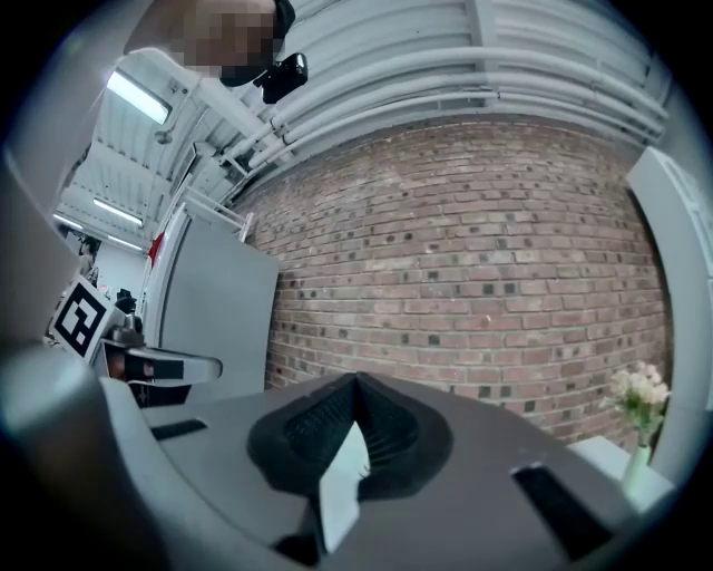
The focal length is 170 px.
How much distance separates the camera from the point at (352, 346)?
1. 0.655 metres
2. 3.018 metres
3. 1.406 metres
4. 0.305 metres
1.
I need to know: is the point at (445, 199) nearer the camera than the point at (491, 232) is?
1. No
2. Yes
1.
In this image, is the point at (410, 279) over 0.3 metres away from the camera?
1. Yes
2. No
1.
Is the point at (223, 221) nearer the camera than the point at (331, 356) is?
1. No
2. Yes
1.
